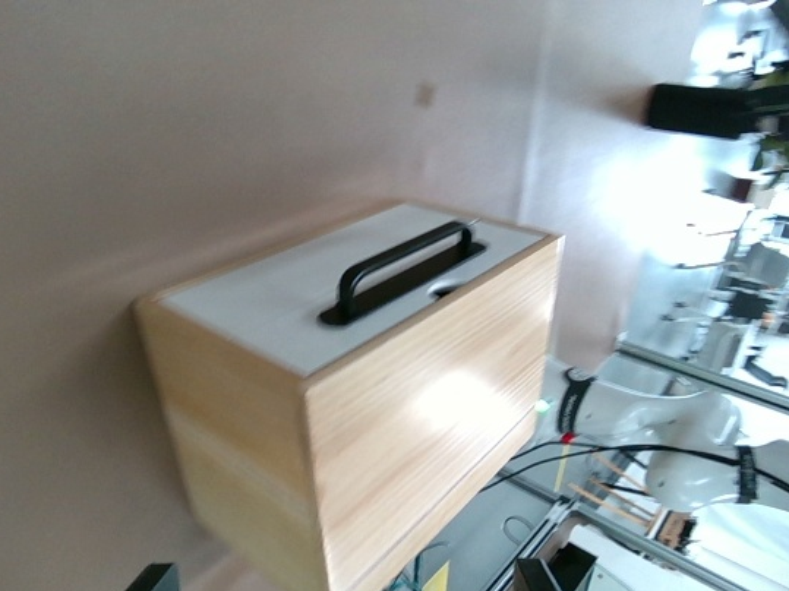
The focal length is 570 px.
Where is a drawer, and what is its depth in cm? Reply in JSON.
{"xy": [333, 442], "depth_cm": 38.0}
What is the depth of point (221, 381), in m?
0.404
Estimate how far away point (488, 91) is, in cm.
74.5
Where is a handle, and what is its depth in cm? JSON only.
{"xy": [434, 266], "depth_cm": 49.2}
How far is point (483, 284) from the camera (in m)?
0.473
